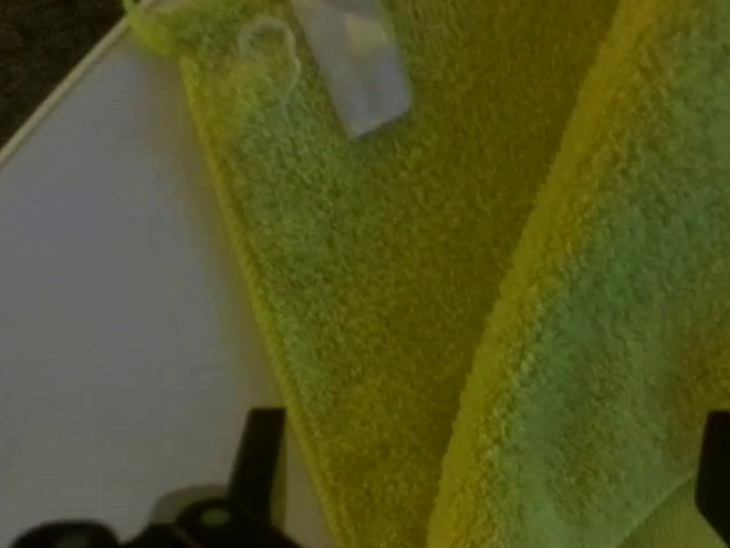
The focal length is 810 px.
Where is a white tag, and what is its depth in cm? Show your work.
Location: (352, 51)
Edges: (318, 64), (393, 34)
Apparent size = √((393 - 318)² + (64 - 34)²) = 81 px
Physical size ≈ 2.0 cm
Depth = focal length · physical size / apparent size = 810 · 2.0 / 81 = 20.0 cm
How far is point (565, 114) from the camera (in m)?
0.207
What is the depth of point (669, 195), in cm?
19.5
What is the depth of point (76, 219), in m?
0.207
